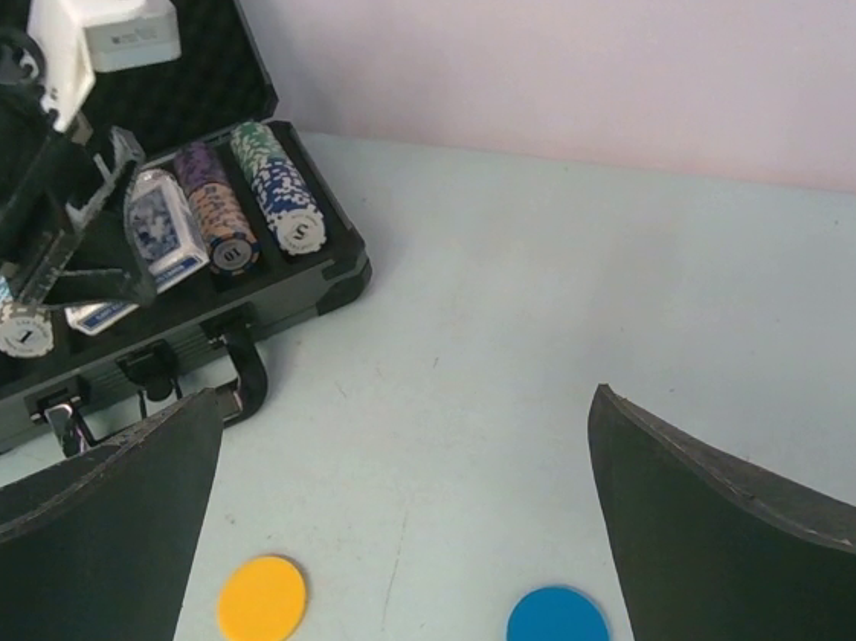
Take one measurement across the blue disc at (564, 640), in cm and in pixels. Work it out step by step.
Real size ~ 5.0 cm
Endpoints: (507, 640), (609, 640)
Size in the image = 609 - 507 = 102 px
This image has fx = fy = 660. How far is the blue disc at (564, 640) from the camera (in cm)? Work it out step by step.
Depth = focal length * real size / size in the image = 660 * 5.0 / 102 = 32.4 cm
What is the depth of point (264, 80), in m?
0.585
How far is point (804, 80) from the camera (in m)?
0.456
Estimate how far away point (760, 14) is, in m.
0.437
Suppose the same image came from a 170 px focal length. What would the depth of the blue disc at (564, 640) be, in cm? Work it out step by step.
Depth = focal length * real size / size in the image = 170 * 5.0 / 102 = 8.3 cm
